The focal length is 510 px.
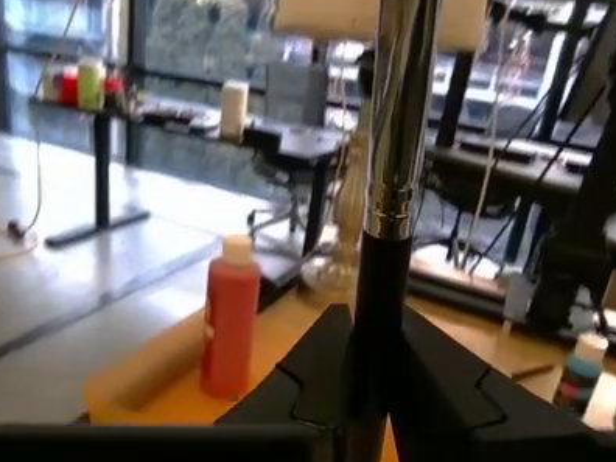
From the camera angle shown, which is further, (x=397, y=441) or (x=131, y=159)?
(x=131, y=159)

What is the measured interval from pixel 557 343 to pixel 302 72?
2.675 m

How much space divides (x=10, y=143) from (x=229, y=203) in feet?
7.354

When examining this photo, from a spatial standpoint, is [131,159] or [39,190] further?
[131,159]

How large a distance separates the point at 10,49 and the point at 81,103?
270.3cm

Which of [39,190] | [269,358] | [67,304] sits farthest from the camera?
[39,190]

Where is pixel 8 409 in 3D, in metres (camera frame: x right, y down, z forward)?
(-0.964, 0.577, 1.617)

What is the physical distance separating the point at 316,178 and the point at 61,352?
130.1 centimetres

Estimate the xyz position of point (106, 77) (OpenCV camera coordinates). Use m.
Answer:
(-0.965, -0.737, 2.431)

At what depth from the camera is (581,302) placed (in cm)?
72.3

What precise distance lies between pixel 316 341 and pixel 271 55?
3.736 metres

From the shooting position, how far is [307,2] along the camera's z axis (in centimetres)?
54.1

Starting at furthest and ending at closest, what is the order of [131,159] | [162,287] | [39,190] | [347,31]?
1. [131,159]
2. [39,190]
3. [162,287]
4. [347,31]

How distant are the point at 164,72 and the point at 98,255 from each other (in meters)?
1.868

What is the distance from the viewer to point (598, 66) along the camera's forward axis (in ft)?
3.304

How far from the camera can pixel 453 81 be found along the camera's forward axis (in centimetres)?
127.8

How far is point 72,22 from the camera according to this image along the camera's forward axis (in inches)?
162.98

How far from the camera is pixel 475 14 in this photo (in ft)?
1.831

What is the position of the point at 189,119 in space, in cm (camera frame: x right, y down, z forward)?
(-55.7, -52.4, 237.7)

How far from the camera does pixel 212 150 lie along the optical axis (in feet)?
12.785

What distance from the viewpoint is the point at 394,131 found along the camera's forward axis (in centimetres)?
7.0

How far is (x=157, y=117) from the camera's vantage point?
2.336 meters

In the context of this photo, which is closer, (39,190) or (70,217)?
(70,217)
